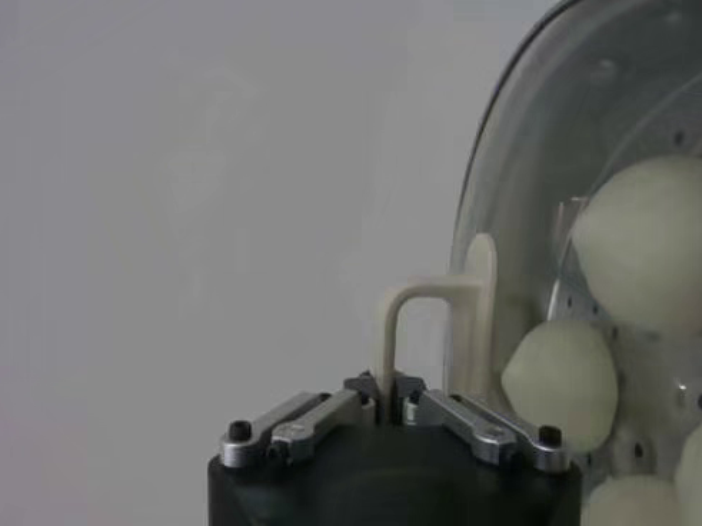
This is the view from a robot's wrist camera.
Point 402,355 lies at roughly 51.6 cm from the camera.
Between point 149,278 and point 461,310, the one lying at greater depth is point 149,278.
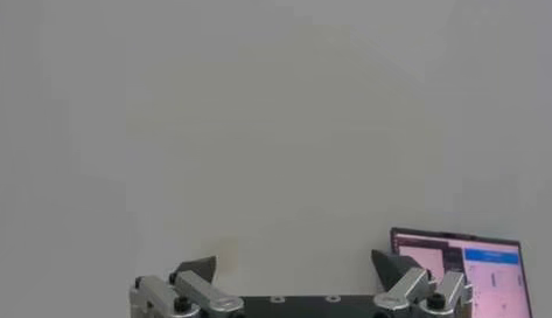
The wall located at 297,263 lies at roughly 76.2 cm from the camera.
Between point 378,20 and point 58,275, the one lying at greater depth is point 378,20.
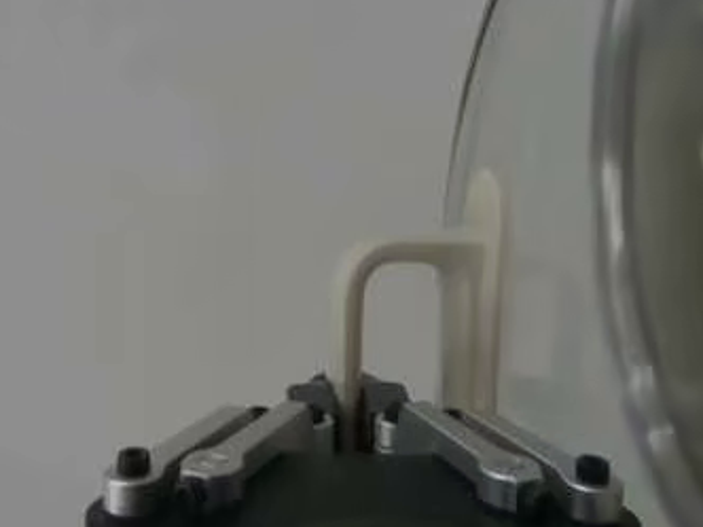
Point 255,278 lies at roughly 48.3 cm from the camera.
